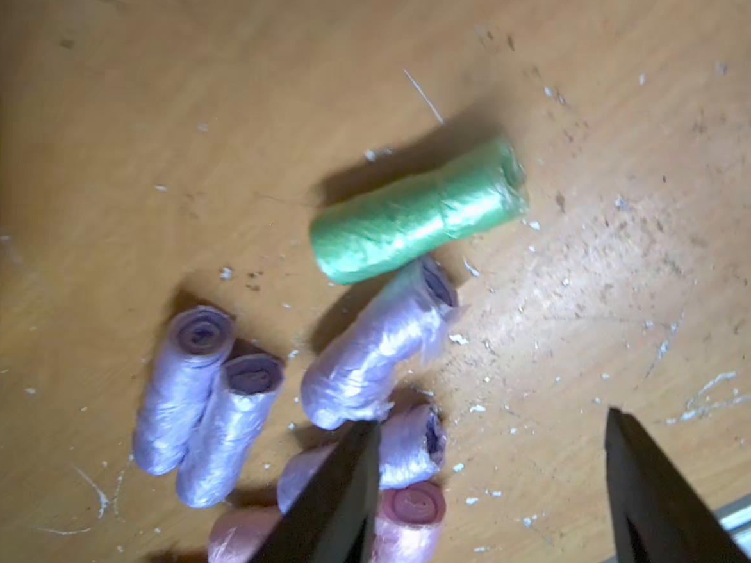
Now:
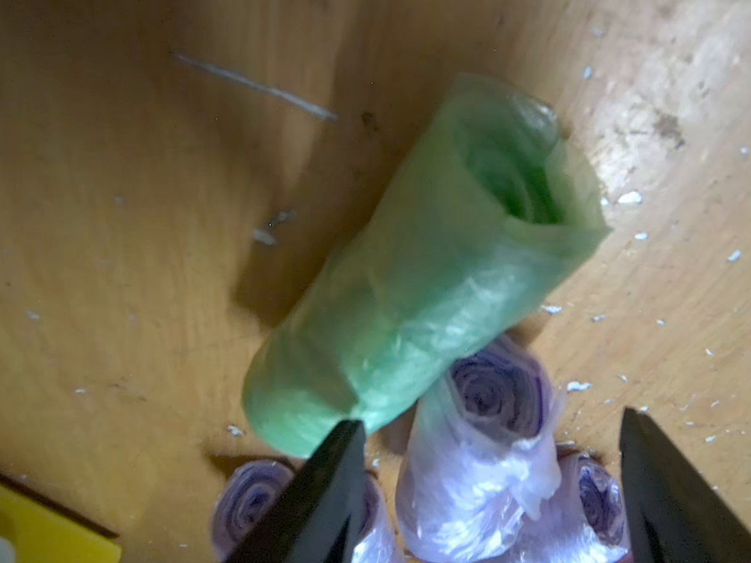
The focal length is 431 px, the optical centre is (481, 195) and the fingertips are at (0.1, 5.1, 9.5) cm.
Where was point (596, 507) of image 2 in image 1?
[431, 441]
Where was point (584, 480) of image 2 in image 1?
[428, 423]
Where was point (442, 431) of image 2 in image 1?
[405, 290]
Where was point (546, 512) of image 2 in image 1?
[399, 426]
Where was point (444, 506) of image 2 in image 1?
[369, 347]
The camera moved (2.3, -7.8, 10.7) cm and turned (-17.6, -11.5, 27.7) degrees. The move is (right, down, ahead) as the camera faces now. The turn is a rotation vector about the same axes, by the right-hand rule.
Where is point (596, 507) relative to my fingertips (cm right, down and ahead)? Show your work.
Same point in image 1: (431, 441)
Lens distortion: small
Without the rotation = (431, 441) rotated by (17.6, 11.5, -27.7) degrees = (595, 271)
Shift in y = 271 - 507 = -236 px
Pixels from centre = 271 - 195 = 76 px
Depth = (focal length * move down - pixels from centre * move ahead) / shift = (431 * (-7.8) - 76 * 10.7) / (-236) = (-3361.8 - 813.2) / (-236) = -4175 / (-236) = 17.7 cm
Right of the camera: about 4.7 cm
Down from the camera: about 12.0 cm
From the fingertips = (right, down, depth) - fingertips = (4.7, 12.0, 17.7) - (0.1, 5.1, 9.5) = (4.6, 6.9, 8.2) cm
Between the fingers? no
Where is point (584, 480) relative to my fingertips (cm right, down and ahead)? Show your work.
Same point in image 1: (428, 423)
Lens distortion: small
Without the rotation = (428, 423) rotated by (17.6, 11.5, -27.7) degrees = (586, 259)
Shift in y = 259 - 480 = -221 px
Pixels from centre = 259 - 195 = 64 px
Depth = (focal length * move down - pixels from centre * move ahead) / shift = (431 * (-7.8) - 64 * 10.7) / (-221) = (-3361.8 - 684.8) / (-221) = -4046.6 / (-221) = 18.3 cm
Right of the camera: about 4.3 cm
Down from the camera: about 11.3 cm
From the fingertips = (right, down, depth) - fingertips = (4.3, 11.3, 18.3) - (0.1, 5.1, 9.5) = (4.2, 6.2, 8.8) cm
Between the fingers? no
